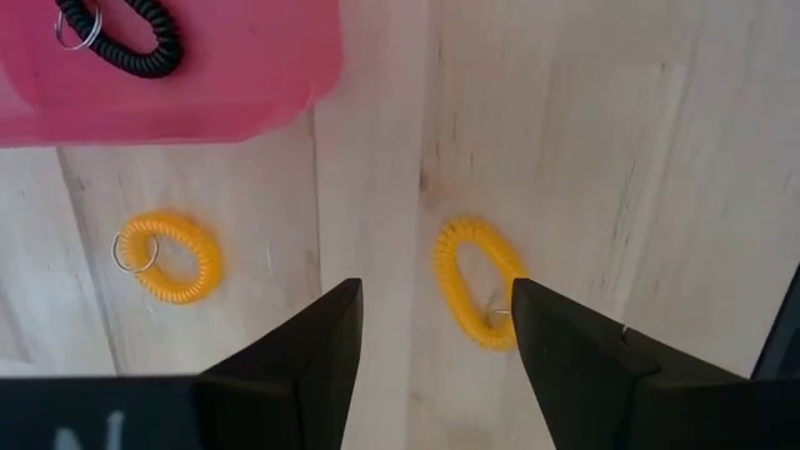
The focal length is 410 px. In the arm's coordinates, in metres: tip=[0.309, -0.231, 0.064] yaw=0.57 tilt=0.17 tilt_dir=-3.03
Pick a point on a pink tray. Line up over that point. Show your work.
Pink tray: at (256, 73)
Spot straight below the gripper: (452, 230)
Error right in the picture ≈ -0.085 m
Error up in the picture ≈ 0.066 m
Picture right, in the arm's axes = (cos(yaw), sin(yaw)) = (cos(0.57), sin(0.57)) = (0.842, 0.540)
Picture up, in the arm's axes = (-sin(yaw), cos(yaw)) = (-0.540, 0.842)
Move = error right × picture right + error up × picture up = -0.085 × (0.842, 0.540) + 0.066 × (-0.540, 0.842) = (-0.107, 0.010) m
Target = tip + move = (0.309, -0.231) + (-0.107, 0.010) = (0.202, -0.221) m
Length of the move = √((-0.107)² + 0.010²) = 0.107 m
Lined up before the move (within 0.02 m)? 0.107 ≥ 0.02, so no
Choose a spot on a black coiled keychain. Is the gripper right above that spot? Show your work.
Black coiled keychain: at (154, 64)
Spot straight below the gripper: (452, 230)
Error right in the picture ≈ -0.126 m
Error up in the picture ≈ 0.070 m
Picture right, in the arm's axes = (cos(yaw), sin(yaw)) = (cos(0.57), sin(0.57)) = (0.842, 0.540)
Picture up, in the arm's axes = (-sin(yaw), cos(yaw)) = (-0.540, 0.842)
Move = error right × picture right + error up × picture up = -0.126 × (0.842, 0.540) + 0.070 × (-0.540, 0.842) = (-0.144, -0.009) m
Target = tip + move = (0.309, -0.231) + (-0.144, -0.009) = (0.165, -0.240) m
Length of the move = √((-0.144)² + (-0.009)²) = 0.144 m
Lined up (within 0.02 m)? 0.144 ≥ 0.02, so no
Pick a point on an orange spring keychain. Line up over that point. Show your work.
Orange spring keychain: at (156, 224)
Spot straight below the gripper: (452, 230)
Error right in the picture ≈ -0.146 m
Error up in the picture ≈ -0.004 m
Picture right, in the arm's axes = (cos(yaw), sin(yaw)) = (cos(0.57), sin(0.57)) = (0.842, 0.540)
Picture up, in the arm's axes = (-sin(yaw), cos(yaw)) = (-0.540, 0.842)
Move = error right × picture right + error up × picture up = -0.146 × (0.842, 0.540) + (-0.004) × (-0.540, 0.842) = (-0.121, -0.082) m
Target = tip + move = (0.309, -0.231) + (-0.121, -0.082) = (0.188, -0.313) m
Length of the move = √((-0.121)² + (-0.082)²) = 0.146 m
Lined up before the move (within 0.02 m)? 0.146 ≥ 0.02, so no
